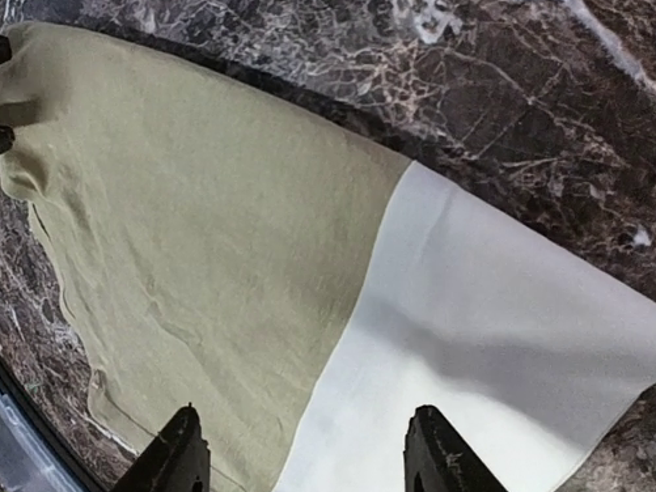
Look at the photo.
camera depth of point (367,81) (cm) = 10.4
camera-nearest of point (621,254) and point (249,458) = point (621,254)
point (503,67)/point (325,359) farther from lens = point (325,359)
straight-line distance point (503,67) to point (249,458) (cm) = 15.3
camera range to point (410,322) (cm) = 11.0
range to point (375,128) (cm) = 10.6
